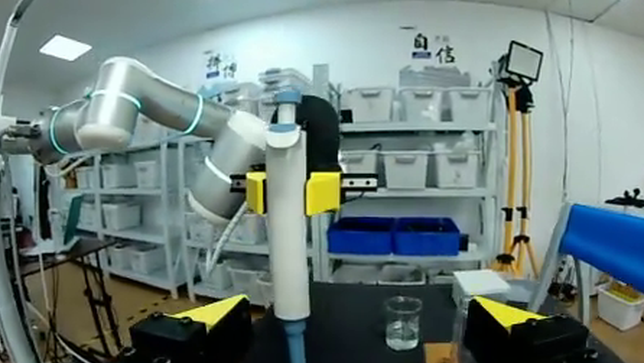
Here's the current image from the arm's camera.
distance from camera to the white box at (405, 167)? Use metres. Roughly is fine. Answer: 1.8 m
